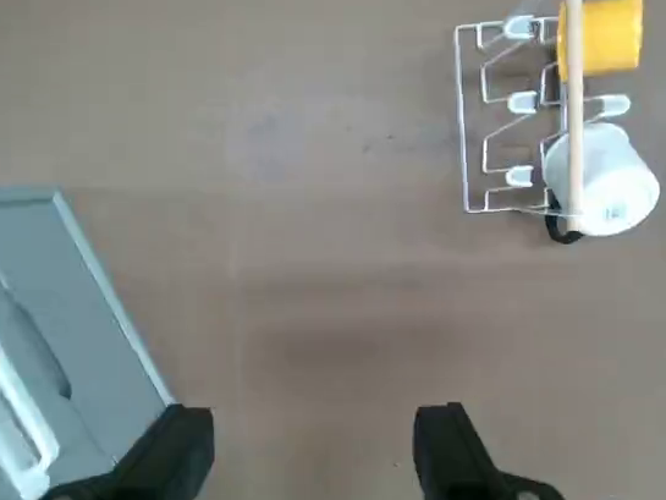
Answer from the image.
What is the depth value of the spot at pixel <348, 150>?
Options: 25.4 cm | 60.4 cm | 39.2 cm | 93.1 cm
60.4 cm
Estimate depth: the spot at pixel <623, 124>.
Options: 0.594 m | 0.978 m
0.594 m
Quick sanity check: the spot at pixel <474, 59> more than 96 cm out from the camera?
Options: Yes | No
No
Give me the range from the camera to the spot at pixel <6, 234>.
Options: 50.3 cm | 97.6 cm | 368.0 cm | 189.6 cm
50.3 cm
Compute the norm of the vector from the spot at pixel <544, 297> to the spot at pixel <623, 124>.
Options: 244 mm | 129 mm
244 mm
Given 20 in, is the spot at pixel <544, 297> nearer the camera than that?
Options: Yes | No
No
